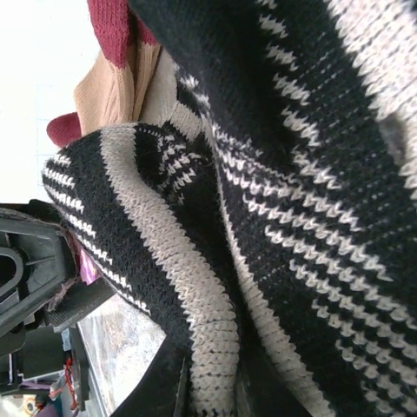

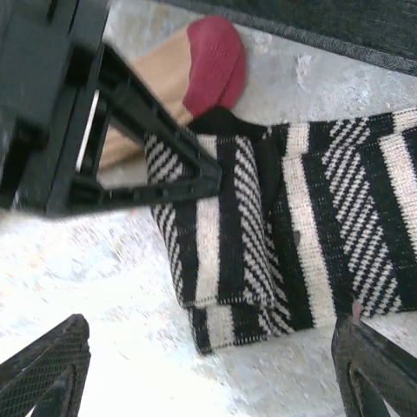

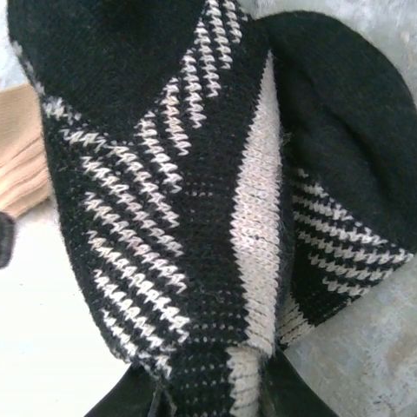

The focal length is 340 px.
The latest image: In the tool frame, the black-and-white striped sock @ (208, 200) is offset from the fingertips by 0.1 centimeters to the left, 4.5 centimeters up and 0.8 centimeters back.
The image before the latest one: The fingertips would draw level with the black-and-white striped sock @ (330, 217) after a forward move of 7.4 centimeters.
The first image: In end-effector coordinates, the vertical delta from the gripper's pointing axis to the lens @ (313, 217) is 4.5 centimeters up.
